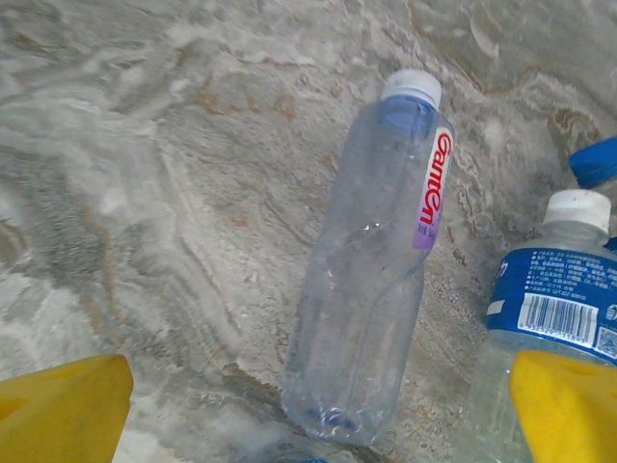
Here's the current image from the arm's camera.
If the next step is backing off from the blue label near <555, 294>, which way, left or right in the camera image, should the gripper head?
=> left
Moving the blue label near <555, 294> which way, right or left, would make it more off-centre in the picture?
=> right
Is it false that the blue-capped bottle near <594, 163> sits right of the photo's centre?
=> no
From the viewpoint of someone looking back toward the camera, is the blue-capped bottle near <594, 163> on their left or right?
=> left
